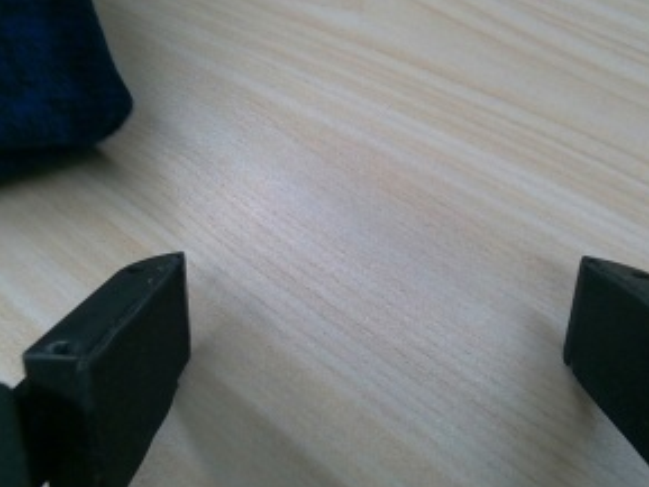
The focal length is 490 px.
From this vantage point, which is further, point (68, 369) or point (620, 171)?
point (620, 171)

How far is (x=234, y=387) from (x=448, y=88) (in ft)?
0.333

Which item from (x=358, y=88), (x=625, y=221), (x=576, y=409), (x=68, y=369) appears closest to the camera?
(x=68, y=369)

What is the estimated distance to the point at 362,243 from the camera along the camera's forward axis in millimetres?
118

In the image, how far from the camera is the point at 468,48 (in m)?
0.150

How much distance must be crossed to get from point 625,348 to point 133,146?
12.2 centimetres

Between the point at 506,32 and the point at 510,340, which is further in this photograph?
the point at 506,32

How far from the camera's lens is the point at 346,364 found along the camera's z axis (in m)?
0.104

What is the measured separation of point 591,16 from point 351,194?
10.6 centimetres

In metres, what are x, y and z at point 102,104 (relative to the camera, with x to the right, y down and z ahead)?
(-0.057, -0.036, 0.125)

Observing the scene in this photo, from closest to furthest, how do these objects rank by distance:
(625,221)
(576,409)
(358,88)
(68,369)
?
1. (68,369)
2. (576,409)
3. (625,221)
4. (358,88)

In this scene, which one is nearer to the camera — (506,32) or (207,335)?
(207,335)

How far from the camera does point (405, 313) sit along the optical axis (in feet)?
0.358

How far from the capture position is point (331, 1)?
0.161m

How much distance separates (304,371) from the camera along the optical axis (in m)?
0.103

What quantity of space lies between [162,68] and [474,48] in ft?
0.314

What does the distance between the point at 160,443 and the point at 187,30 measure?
123 mm

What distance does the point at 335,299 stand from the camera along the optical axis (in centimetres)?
11.1

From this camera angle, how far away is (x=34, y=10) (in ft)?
0.411

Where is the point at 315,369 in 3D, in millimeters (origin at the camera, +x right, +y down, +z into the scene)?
(-2, 27, 103)

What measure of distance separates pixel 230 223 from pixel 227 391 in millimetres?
41

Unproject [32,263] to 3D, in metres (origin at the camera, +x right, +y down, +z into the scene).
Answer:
(-0.069, 0.005, 0.116)

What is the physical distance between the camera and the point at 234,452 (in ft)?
0.315
